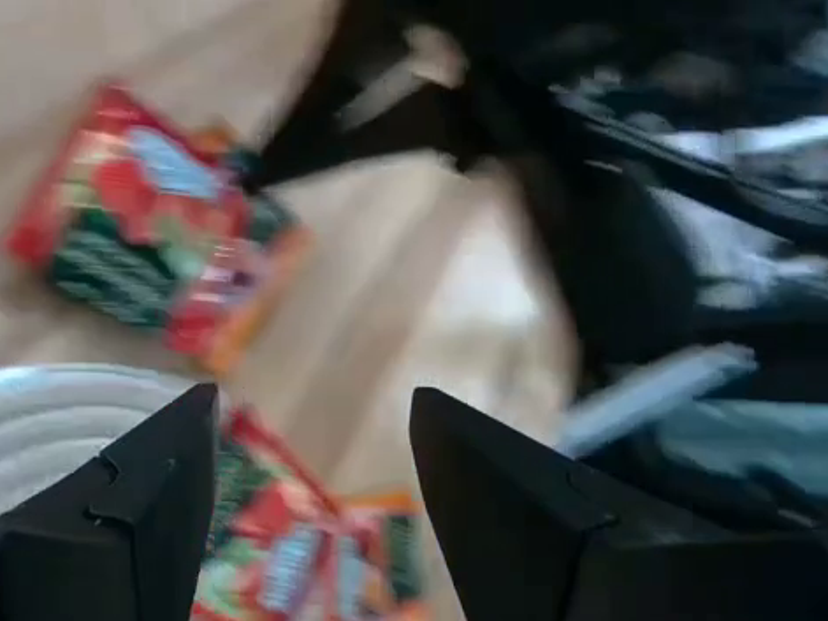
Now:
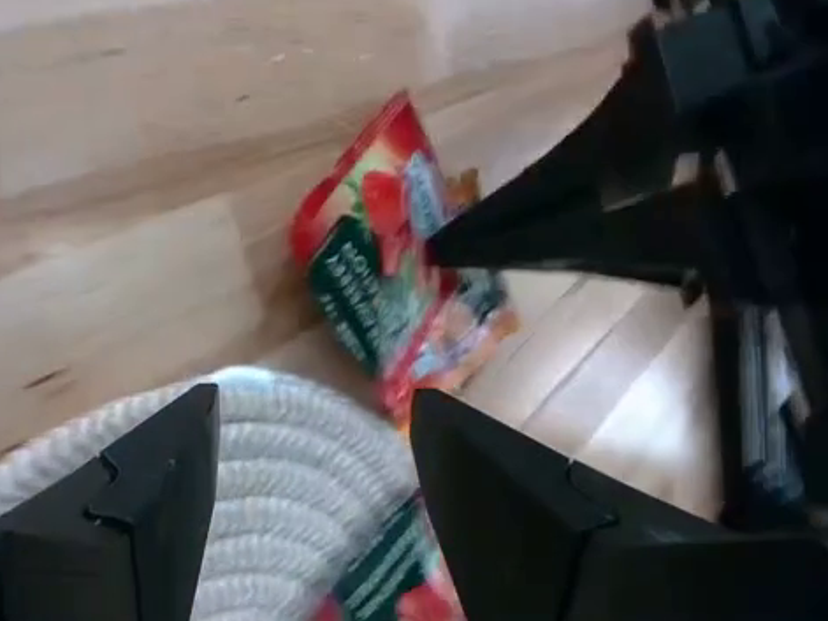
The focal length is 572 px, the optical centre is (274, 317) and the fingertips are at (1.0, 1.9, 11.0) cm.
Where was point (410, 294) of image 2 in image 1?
[181, 251]
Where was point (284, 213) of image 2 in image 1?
[1, 223]
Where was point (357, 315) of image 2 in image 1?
[121, 289]
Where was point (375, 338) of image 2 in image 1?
[149, 302]
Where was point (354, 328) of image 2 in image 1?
[120, 300]
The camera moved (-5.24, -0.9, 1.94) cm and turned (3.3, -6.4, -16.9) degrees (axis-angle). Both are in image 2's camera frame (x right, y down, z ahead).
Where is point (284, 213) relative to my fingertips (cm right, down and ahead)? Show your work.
Match in image 1: (1, 223)
Lens distortion: small
Corrected for the turn = (1, 223) rotated by (-3.3, 6.4, 16.9) degrees = (109, 197)
Shift in x = 109 − 284 = -175 px
Pixels from centre = 109 − 274 = -165 px
Depth = (focal length × move right − pixels from centre × move ahead) ÷ shift = (572 × (-5.24) − (-165) × 1.94) ÷ (-175) = (-2997.28 − (-320.1)) ÷ (-175) = -2677.18 ÷ (-175) = 15.3 cm
Right of the camera = (x − centre x) × depth ÷ focal length = (284 − 274) × 15.3 ÷ 572 = 0.3 cm
Down from the camera = (y − centre y) × depth ÷ focal length = (213 − 317) × 15.3 ÷ 572 = -2.8 cm
Offset = (right, down, depth) − fingertips = (0.3, -2.8, 15.3) − (1.0, 1.9, 11.0) = (-0.7, -4.7, 4.3) cm
Would the fingertips close on that exact spot? no
